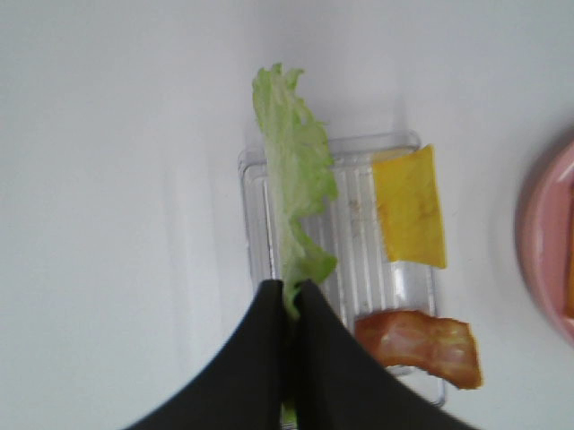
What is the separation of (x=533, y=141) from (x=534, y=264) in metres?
0.104

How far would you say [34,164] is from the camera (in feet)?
1.153

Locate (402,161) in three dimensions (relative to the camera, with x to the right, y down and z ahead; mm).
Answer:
(88, -25, 333)

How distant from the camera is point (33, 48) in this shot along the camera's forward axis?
1.151 feet

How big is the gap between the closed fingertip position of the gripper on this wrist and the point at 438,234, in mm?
205

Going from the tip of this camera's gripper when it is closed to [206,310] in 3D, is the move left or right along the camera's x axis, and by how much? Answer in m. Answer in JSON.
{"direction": "left", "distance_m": 0.063}

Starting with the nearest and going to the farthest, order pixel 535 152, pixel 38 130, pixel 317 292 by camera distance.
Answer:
1. pixel 317 292
2. pixel 38 130
3. pixel 535 152

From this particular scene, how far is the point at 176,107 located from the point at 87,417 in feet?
0.834

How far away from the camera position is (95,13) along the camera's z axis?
1.157ft

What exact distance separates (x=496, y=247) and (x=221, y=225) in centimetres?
23.0

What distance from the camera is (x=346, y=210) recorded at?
36.6 centimetres

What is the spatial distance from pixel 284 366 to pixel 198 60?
0.989 feet

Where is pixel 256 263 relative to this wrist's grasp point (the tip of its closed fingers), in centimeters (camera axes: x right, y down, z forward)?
(-2.4, 2.4, 24.1)

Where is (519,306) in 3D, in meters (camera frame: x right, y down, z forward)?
(0.196, 0.094, 0.374)

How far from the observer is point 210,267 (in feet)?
1.178

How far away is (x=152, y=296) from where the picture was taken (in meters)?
0.356

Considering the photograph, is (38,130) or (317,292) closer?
(317,292)

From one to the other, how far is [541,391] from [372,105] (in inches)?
10.97

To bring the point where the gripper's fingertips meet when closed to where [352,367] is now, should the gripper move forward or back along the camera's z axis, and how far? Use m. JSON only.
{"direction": "back", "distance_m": 0.045}

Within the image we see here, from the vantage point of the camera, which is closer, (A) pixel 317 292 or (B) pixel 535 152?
(A) pixel 317 292

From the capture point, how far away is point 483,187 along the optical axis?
1.222ft

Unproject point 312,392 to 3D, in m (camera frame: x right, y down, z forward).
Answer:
(0.004, 0.032, 0.071)

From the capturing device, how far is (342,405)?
64 mm

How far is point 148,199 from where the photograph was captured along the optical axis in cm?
35.6

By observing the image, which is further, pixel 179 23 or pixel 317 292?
pixel 179 23

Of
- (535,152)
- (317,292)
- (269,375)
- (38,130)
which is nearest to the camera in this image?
(269,375)

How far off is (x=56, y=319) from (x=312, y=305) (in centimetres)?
32.1
